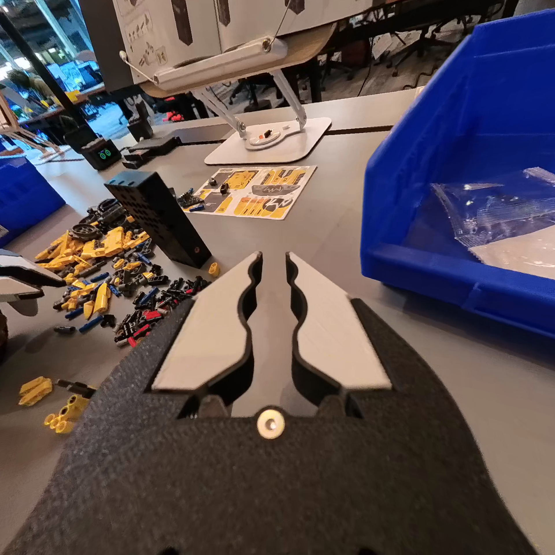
Given 0.7 m, is the sticker sheet located at (255, 192) nearer the camera than that? Write 1 for yes and 0 for no.

1

what is distance of the spot at pixel (545, 244) to the camera

0.171 m

Does the spot at pixel (524, 129) or the spot at pixel (80, 45) sit farther from the camera?

the spot at pixel (80, 45)

Estimate the distance that separates the sticker sheet located at (255, 192) and the spot at pixel (80, 45).

7.291 m

The spot at pixel (118, 49) and the spot at pixel (459, 362): which of them is farther from the lens?

the spot at pixel (118, 49)

Range to the spot at pixel (214, 135)?

0.573 m

